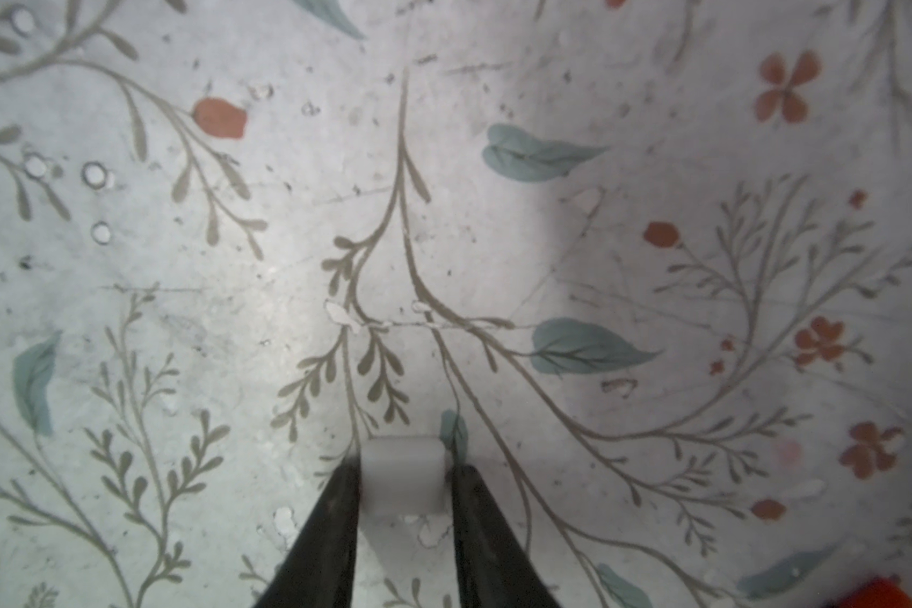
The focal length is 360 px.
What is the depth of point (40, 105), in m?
0.07
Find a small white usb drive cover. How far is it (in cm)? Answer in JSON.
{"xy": [400, 460], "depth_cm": 9.3}
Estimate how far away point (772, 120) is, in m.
0.08
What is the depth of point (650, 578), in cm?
10.5
